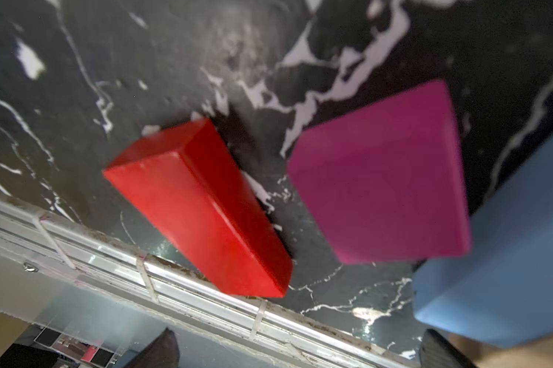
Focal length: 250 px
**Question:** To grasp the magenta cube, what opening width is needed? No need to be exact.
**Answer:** 29 millimeters

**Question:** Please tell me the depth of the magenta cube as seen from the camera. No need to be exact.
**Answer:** 44 millimeters

